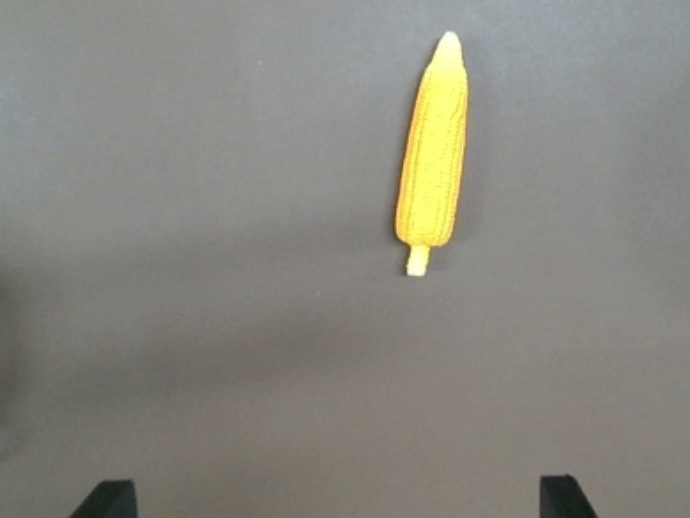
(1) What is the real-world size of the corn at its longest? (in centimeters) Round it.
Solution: Approximately 21 cm
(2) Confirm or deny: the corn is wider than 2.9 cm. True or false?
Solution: True
